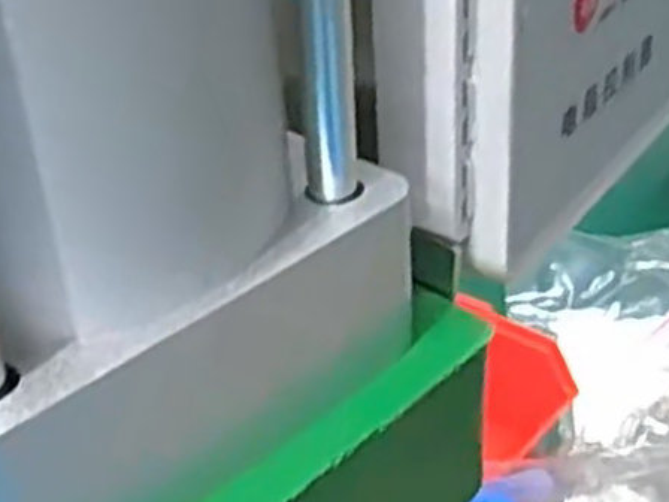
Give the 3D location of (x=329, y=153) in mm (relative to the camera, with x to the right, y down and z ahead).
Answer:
(0, -13, 154)

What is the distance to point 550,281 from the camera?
0.689m

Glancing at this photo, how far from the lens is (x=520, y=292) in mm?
687

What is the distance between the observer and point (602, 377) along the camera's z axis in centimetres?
62.8

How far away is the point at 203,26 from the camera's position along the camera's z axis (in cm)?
12.7

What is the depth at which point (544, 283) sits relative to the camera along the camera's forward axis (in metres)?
0.688

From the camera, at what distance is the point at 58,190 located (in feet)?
0.406

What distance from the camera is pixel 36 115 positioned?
0.119m

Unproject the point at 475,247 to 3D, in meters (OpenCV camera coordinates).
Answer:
(0.023, 0.000, 0.182)

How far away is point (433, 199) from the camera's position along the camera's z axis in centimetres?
17.6

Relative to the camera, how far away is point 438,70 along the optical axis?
0.541 ft
